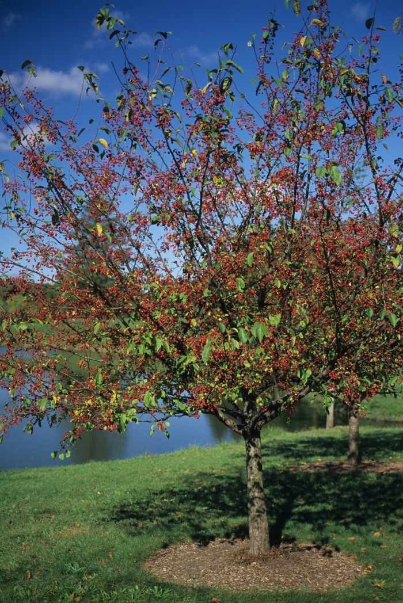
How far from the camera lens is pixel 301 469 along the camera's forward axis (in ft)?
48.9

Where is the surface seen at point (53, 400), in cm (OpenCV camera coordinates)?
(-193, 129, 664)

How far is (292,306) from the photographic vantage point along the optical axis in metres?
7.13

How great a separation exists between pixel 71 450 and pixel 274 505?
1567cm

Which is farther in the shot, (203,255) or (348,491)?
(348,491)

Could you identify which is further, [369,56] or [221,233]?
[221,233]

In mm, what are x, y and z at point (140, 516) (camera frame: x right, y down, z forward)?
(-1343, 4723, 11109)

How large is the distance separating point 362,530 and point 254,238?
630 cm

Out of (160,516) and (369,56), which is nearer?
(369,56)

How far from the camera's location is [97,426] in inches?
293

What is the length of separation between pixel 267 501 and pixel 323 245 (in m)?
7.44

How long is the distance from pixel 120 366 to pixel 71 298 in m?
1.25

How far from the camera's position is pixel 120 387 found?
721cm

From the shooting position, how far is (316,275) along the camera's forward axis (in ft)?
23.8

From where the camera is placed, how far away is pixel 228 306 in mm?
7918

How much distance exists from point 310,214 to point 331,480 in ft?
28.4

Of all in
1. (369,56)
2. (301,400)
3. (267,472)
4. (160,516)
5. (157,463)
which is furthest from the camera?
(301,400)

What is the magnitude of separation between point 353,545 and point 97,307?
6.19 metres

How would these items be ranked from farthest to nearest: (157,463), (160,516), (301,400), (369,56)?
(301,400), (157,463), (160,516), (369,56)

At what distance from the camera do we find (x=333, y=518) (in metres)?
10.4

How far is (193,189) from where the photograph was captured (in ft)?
24.1

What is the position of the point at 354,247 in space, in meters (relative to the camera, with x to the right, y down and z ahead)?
(2.09, -0.74, 6.95)

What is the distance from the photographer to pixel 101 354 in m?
8.51
